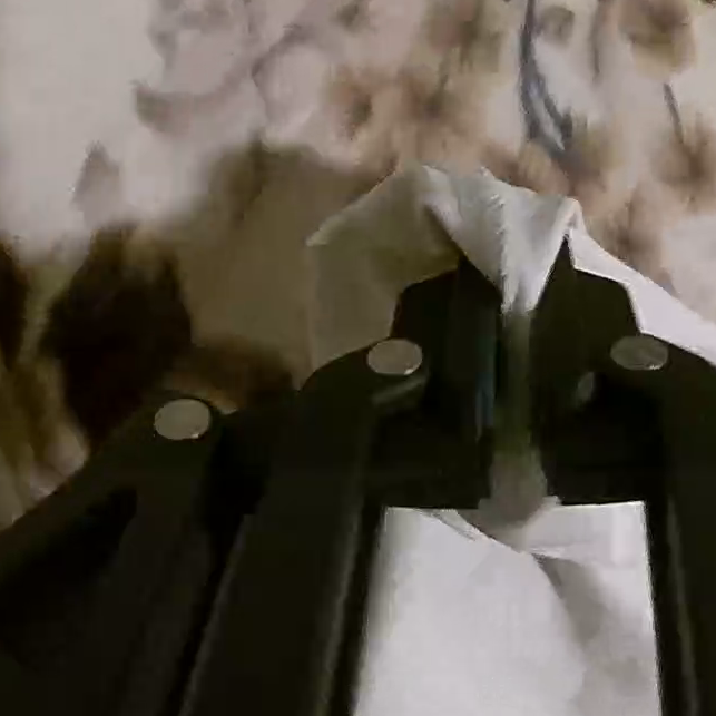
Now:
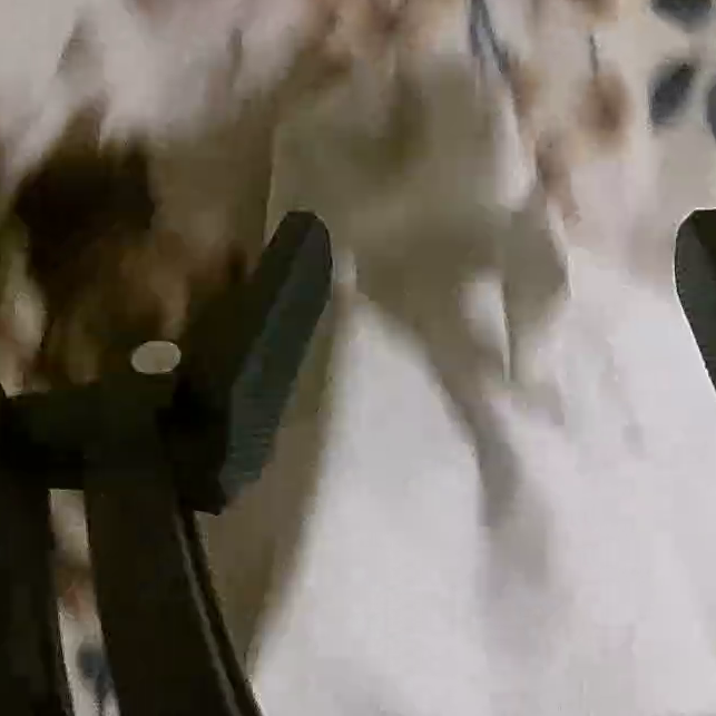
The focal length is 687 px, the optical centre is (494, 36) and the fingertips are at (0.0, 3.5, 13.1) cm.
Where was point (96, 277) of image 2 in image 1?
[136, 398]
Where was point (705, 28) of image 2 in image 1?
out of view
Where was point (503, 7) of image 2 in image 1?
[560, 66]
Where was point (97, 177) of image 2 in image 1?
[128, 300]
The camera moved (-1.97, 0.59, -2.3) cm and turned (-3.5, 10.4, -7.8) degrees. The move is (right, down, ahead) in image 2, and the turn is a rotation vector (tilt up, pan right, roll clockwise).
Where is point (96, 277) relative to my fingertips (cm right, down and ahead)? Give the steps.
In image 1: (136, 398)
Lens distortion: too large to triangulate
Depth: about 13.7 cm
Right of the camera: about -9.5 cm
Down from the camera: about 5.8 cm
From the fingertips = (right, down, depth) - fingertips = (-9.5, 5.8, 13.7) - (0.0, 3.5, 13.1) = (-9.5, 2.3, 0.6) cm
Between the fingers? no
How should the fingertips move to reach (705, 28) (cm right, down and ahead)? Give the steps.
In image 1: out of view, so can't triangulate
Depth: about 26.2 cm
Right of the camera: about 8.3 cm
Down from the camera: about -0.3 cm
From the fingertips = (right, down, depth) - fingertips = (8.3, -0.3, 26.2) - (0.0, 3.5, 13.1) = (8.3, -3.8, 13.1) cm
Between the fingers? no
